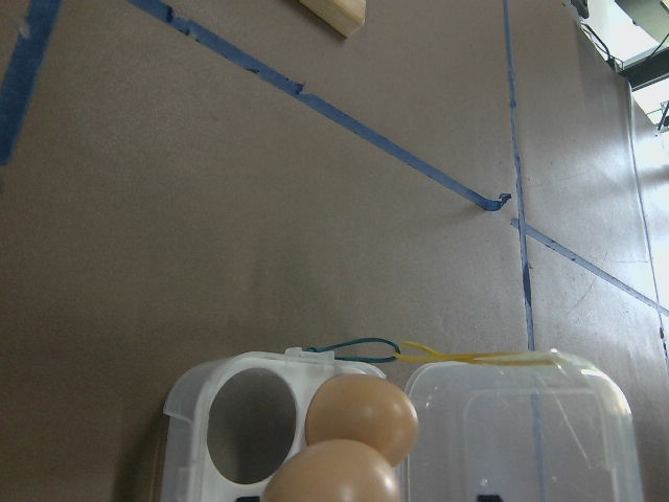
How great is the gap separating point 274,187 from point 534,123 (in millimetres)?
386

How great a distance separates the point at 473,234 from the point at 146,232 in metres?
0.266

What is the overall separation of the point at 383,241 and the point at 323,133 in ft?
0.253

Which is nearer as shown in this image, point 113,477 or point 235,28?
point 113,477

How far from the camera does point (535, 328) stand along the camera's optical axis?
43.1 centimetres

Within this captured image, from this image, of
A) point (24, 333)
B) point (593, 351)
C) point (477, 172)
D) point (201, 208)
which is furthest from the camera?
point (593, 351)

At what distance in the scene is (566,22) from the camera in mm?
701

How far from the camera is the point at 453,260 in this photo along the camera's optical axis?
14.30 inches

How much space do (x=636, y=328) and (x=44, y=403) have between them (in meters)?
0.669

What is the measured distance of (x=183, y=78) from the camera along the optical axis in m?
0.234

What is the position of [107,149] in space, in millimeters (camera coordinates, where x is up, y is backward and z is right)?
(43, -201, -94)

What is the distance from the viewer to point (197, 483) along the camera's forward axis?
0.168 metres

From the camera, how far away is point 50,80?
0.191 metres

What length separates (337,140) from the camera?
301mm

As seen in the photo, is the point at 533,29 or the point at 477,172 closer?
the point at 477,172

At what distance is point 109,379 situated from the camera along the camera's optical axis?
0.183 meters

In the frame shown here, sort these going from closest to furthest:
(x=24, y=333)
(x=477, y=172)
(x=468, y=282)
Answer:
1. (x=24, y=333)
2. (x=468, y=282)
3. (x=477, y=172)

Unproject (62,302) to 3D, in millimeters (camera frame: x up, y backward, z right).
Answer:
(-18, -178, -100)

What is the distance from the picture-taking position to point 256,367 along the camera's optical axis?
0.196 meters

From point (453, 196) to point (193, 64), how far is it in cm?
22.2

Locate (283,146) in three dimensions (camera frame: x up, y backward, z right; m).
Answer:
(0.059, -0.270, -0.028)

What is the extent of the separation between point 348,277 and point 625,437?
156mm

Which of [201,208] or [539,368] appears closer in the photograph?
[539,368]
